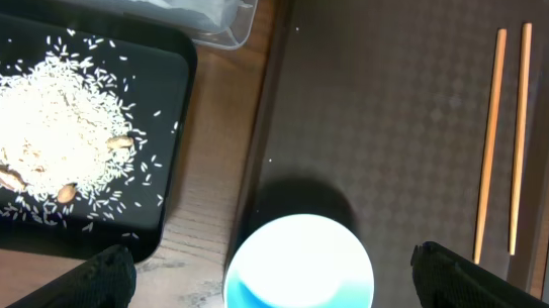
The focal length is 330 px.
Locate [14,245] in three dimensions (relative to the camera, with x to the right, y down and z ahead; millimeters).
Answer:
(-206, 73, 258)

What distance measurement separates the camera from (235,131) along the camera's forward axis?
11.73 inches

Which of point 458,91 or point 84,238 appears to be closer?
point 84,238

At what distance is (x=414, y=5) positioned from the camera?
12.76 inches

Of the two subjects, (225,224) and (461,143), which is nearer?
(225,224)

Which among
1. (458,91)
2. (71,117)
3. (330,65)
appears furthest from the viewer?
(458,91)

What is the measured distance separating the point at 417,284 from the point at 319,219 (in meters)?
0.167

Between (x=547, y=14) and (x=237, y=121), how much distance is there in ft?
1.153

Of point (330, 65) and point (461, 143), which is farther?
point (461, 143)

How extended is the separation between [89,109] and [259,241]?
0.610 feet

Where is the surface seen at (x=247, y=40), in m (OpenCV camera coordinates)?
(-0.025, -0.104, 0.299)

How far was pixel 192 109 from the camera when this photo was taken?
11.50 inches

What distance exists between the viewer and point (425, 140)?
1.072 ft

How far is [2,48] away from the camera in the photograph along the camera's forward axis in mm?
266

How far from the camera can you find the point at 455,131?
1.089ft

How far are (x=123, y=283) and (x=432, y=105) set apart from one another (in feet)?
1.054

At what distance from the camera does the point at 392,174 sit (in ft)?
1.055

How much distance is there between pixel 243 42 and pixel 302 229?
176 millimetres

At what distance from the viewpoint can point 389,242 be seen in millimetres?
321

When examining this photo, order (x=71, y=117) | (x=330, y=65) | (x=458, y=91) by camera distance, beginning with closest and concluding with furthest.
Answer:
(x=71, y=117), (x=330, y=65), (x=458, y=91)

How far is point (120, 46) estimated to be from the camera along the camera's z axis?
0.281m

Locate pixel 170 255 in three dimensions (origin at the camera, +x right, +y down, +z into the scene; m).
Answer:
(-0.092, 0.090, 0.290)

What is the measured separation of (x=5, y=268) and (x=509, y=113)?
492 millimetres
